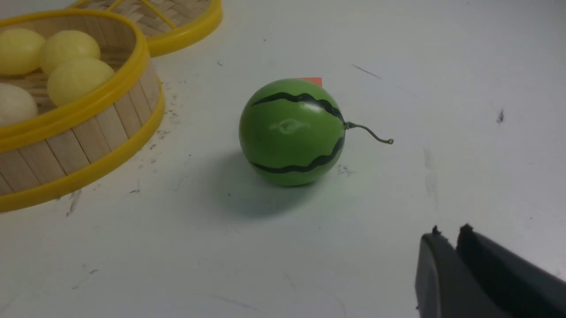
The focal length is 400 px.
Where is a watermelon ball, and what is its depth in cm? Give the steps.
Pixel: (291, 132)
Edge pixels: (285, 79), (329, 169)
Span in pixels = √((329 - 285)² + (169 - 79)²) = 100 px
Physical span ≈ 6.9 cm
Distance from the camera = focal length · physical span / span in pixels = 400 · 6.9 / 100 = 27.6 cm
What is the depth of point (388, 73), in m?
0.41
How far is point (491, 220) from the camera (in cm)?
26.6
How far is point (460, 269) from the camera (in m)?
0.09
